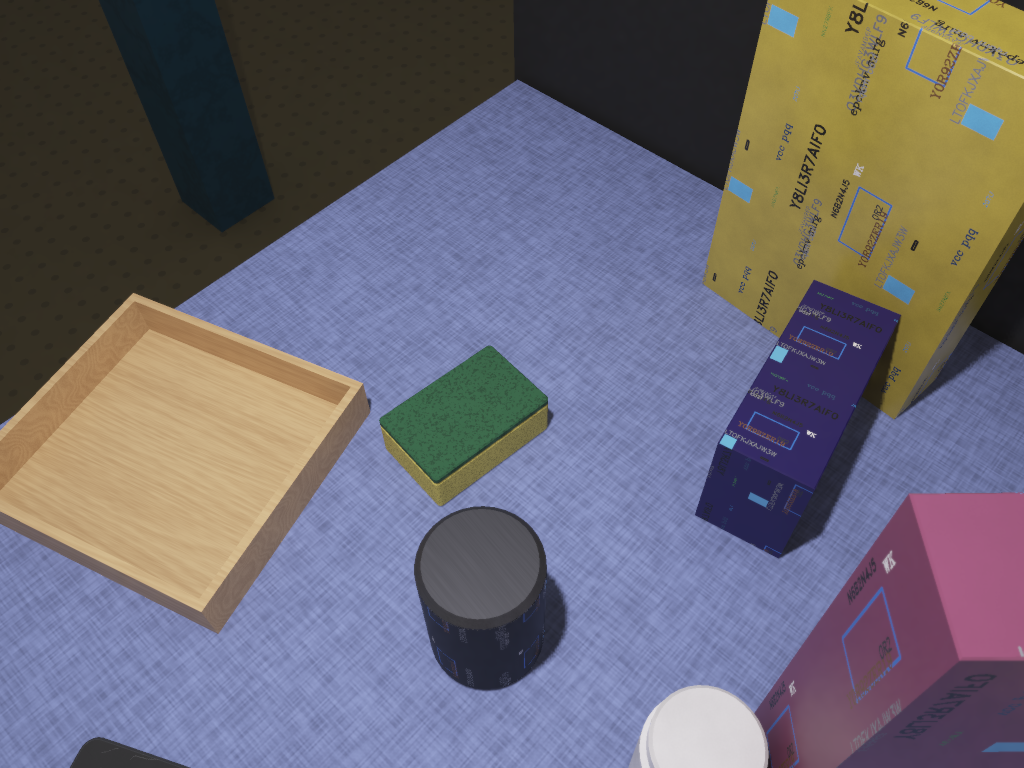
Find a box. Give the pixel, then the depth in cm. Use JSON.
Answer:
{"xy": [794, 417], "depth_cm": 56.0}

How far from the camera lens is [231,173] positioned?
193.1 centimetres

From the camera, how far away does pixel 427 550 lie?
49.5 cm

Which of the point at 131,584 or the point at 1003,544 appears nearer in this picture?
the point at 1003,544

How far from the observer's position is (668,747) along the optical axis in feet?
1.443

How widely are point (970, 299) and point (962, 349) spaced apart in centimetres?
15.4

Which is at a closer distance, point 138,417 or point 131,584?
point 131,584

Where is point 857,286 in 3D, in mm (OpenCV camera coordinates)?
(244, -69, 626)

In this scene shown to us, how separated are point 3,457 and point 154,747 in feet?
0.802

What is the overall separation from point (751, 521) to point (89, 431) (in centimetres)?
49.2

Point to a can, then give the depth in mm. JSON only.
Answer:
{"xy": [483, 595], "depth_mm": 479}

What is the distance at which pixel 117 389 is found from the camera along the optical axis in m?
0.698

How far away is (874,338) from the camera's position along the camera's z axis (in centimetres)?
59.7

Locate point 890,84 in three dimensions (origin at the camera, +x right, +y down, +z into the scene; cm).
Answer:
(22.2, -17.5, 51.9)

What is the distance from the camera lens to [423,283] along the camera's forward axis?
76.4cm

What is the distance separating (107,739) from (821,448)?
0.470 m

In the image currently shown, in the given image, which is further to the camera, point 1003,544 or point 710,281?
point 710,281

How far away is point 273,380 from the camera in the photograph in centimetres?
70.1

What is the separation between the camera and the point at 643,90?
2.725 ft
